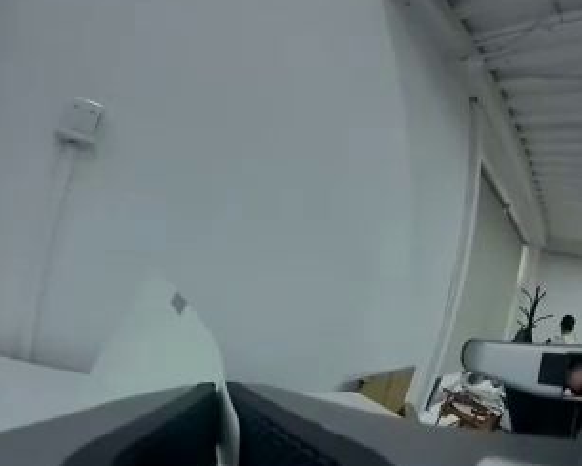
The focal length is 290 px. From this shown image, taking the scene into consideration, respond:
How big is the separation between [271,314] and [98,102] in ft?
2.235

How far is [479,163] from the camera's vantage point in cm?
182.5

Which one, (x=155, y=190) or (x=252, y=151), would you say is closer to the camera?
(x=155, y=190)

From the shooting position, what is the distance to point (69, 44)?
421mm

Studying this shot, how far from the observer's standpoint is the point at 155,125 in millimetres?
557

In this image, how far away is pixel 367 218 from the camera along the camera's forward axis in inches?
40.68

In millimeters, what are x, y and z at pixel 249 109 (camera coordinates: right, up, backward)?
(-98, 317, -703)

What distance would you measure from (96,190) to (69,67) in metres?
0.270

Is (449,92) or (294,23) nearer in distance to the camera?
(294,23)

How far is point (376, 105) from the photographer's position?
105.4 centimetres

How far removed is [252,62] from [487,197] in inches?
107.31

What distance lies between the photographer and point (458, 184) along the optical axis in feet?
5.447

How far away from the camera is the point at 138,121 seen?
21.00 inches

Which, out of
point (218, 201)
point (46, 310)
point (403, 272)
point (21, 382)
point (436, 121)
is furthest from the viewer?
point (436, 121)

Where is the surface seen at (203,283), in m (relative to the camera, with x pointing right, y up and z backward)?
(-0.205, -0.121, -0.649)

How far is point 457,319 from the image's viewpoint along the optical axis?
7.515 ft

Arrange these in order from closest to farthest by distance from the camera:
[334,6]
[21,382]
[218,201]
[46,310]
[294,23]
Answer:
1. [21,382]
2. [46,310]
3. [218,201]
4. [294,23]
5. [334,6]

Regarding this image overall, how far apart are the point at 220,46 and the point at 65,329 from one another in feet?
2.499

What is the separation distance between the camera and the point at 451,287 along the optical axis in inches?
66.20

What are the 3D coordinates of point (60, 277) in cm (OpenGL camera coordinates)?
(-45.4, -8.9, -44.8)

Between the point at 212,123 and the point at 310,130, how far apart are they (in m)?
0.312

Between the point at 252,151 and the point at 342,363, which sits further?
the point at 342,363

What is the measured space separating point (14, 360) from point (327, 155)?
960 millimetres
